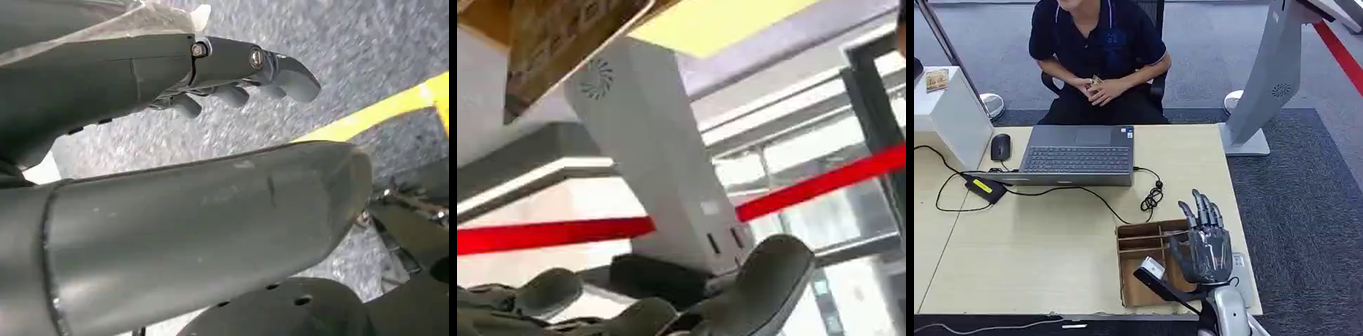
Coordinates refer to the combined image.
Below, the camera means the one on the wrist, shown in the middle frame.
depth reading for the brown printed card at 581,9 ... 0.13 metres.
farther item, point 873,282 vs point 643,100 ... Point 873,282.
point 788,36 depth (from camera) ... 3.10 metres.
